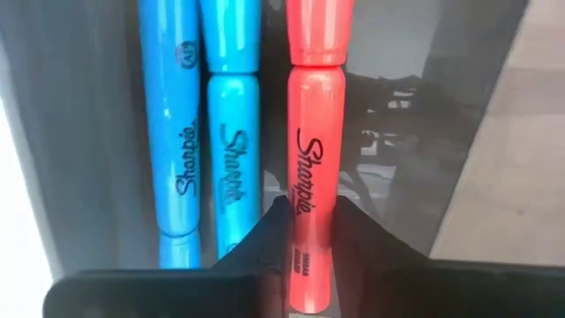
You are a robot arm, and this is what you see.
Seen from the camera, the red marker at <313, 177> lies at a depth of 9 cm.
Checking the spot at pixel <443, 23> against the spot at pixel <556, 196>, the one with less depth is the spot at pixel <443, 23>.
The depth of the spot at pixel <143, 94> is 11 cm.
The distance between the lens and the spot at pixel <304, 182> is 9 cm.
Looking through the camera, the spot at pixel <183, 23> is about 9 cm away.
